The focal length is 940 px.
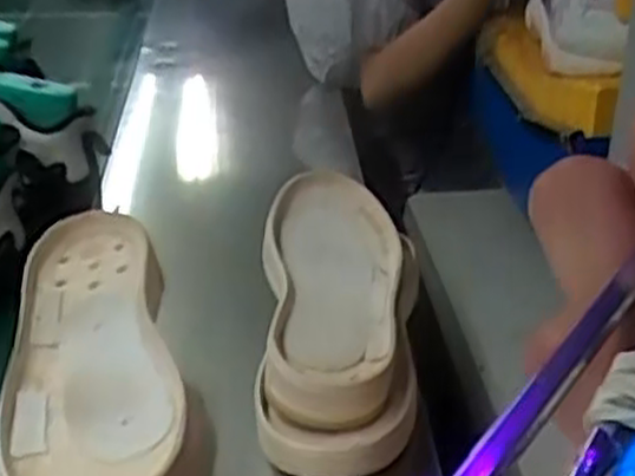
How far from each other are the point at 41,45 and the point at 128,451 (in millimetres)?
862

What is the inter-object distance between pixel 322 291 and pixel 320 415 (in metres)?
0.106

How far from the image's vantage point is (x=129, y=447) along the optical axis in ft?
1.547

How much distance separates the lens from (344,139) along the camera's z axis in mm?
1076

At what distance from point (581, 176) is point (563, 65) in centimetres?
56.7

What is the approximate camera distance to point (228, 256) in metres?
1.628

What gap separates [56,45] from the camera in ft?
4.012

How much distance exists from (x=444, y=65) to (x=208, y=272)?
27.57 inches

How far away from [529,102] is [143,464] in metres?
0.393

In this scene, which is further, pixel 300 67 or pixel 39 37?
pixel 39 37

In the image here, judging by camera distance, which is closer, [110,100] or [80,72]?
[110,100]

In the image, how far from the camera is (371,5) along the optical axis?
0.955 m

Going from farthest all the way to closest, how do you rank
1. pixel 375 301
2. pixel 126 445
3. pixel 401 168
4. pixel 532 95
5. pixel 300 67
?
pixel 401 168 → pixel 300 67 → pixel 532 95 → pixel 375 301 → pixel 126 445

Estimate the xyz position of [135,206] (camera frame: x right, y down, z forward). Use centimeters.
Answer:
(-26.0, -4.4, 140.1)

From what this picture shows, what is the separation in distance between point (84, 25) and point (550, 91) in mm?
699

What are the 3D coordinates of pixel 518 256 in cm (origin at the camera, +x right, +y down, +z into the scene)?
(21.3, 1.9, 98.3)

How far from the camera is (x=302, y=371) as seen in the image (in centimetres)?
50.8

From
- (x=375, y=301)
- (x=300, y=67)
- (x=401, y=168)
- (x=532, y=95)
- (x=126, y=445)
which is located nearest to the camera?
(x=126, y=445)

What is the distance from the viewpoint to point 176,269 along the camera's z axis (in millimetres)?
1576

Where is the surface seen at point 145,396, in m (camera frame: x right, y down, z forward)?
(-0.089, 0.083, 0.496)

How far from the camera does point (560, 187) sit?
0.486 feet

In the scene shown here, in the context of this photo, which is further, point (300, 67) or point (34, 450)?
point (300, 67)

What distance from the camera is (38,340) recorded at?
54.6cm
